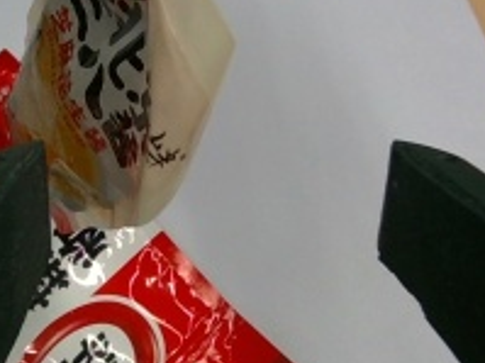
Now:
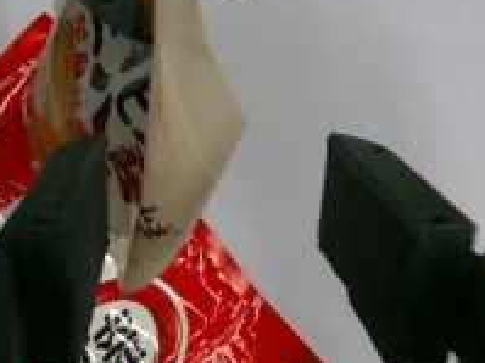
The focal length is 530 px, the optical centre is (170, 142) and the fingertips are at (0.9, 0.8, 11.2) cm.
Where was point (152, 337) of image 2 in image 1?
[129, 358]
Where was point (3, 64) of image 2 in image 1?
out of view
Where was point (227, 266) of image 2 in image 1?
[198, 282]
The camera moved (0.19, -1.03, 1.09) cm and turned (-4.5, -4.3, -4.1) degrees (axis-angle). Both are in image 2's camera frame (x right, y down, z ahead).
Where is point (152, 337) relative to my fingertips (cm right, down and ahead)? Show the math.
Same point in image 1: (129, 358)
Lens distortion: small
Corrected for the turn = (129, 358) rotated by (4.5, 4.3, 4.1) degrees = (156, 308)
Shift in y = 308 − 337 = -29 px
Pixels from centre = 308 − 142 = 166 px
Depth = (focal length × move down − pixels from centre × move ahead) ÷ shift = (530 × (-1.03) − 166 × 1.09) ÷ (-29) = (-545.9 − 180.94) ÷ (-29) = -726.84 ÷ (-29) = 25.1 cm
Right of the camera = (x − centre x) × depth ÷ focal length = (152 − 170) × 25.1 ÷ 530 = -0.9 cm
Down from the camera = (y − centre y) × depth ÷ focal length = (337 − 142) × 25.1 ÷ 530 = 9.2 cm
From the fingertips = (right, down, depth) − fingertips = (-0.9, 9.2, 25.1) − (0.9, 0.8, 11.2) = (-1.8, 8.4, 13.9) cm
Between the fingers? no
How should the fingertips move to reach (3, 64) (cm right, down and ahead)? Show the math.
Same point in image 1: out of view, so can't triangulate
Estimated depth ≈ 25.6 cm
Right of the camera = (x − centre x) × depth ÷ focal length = (3 − 170) × 25.6 ÷ 530 = -8.1 cm
Down from the camera = (y − centre y) × depth ÷ focal length = (64 − 142) × 25.6 ÷ 530 = -3.8 cm
From the fingertips = (right, down, depth) − fingertips = (-8.1, -3.8, 25.6) − (0.9, 0.8, 11.2) = (-9.0, -4.6, 14.4) cm
Between the fingers? no
